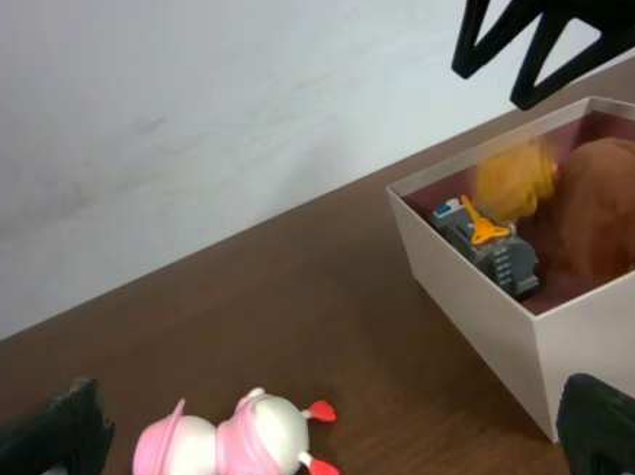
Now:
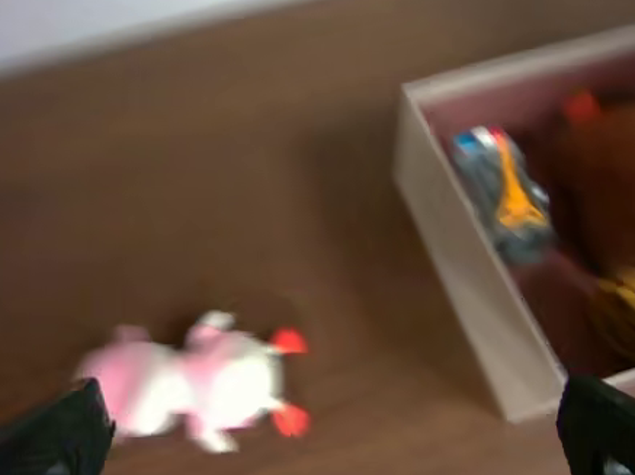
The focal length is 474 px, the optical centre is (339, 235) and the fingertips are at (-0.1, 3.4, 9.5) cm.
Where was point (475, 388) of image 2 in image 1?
[517, 421]
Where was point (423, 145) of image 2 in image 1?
[411, 221]
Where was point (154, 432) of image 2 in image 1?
out of view
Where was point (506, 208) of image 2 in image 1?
[478, 235]
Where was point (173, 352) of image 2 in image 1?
[212, 427]
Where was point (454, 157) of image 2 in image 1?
[436, 224]
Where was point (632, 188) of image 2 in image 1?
[586, 201]
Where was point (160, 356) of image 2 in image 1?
[195, 426]
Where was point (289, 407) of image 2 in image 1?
[321, 462]
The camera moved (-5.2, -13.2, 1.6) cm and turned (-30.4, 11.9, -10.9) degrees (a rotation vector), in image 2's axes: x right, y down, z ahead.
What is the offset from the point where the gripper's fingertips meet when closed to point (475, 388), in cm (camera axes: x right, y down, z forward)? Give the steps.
Same point in image 1: (517, 421)
Lens distortion: small
Corrected for the turn = (517, 421) rotated by (30.4, -11.9, 10.9) degrees = (391, 176)
Parallax in y = 176 - 388 = -212 px
Pixels from centre = 176 - 235 = -59 px
Depth = (focal length × move down - pixels from centre × move ahead) / parallax = (474 × (-13.2) - (-59) × 1.6) / (-212) = (-6256.8 - (-94.4)) / (-212) = -6162.4 / (-212) = 29.1 cm
Right of the camera = (x - centre x) × depth / focal length = (475 - 339) × 29.1 / 474 = 8.3 cm
Down from the camera = (y - centre y) × depth / focal length = (388 - 235) × 29.1 / 474 = 9.4 cm
From the fingertips = (right, down, depth) - fingertips = (8.3, 9.4, 29.1) - (-0.1, 3.4, 9.5) = (8.4, 6.0, 19.6) cm
Would the fingertips close on that exact spot? no
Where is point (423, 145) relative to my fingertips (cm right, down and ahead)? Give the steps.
Same point in image 1: (411, 221)
Lens distortion: small
Corrected for the turn = (411, 221) rotated by (30.4, -11.9, 10.9) degrees = (343, -52)
Parallax in y = -52 - 145 = -197 px
Pixels from centre = -52 - 235 = -287 px
Depth = (focal length × move down - pixels from centre × move ahead) / parallax = (474 × (-13.2) - (-287) × 1.6) / (-197) = (-6256.8 - (-459.2)) / (-197) = -5797.6 / (-197) = 29.4 cm
Right of the camera = (x - centre x) × depth / focal length = (423 - 339) × 29.4 / 474 = 5.2 cm
Down from the camera = (y - centre y) × depth / focal length = (145 - 235) × 29.4 / 474 = -5.6 cm
From the fingertips = (right, down, depth) - fingertips = (5.2, -5.6, 29.4) - (-0.1, 3.4, 9.5) = (5.3, -9.0, 19.9) cm
Would the fingertips close on that exact spot? no
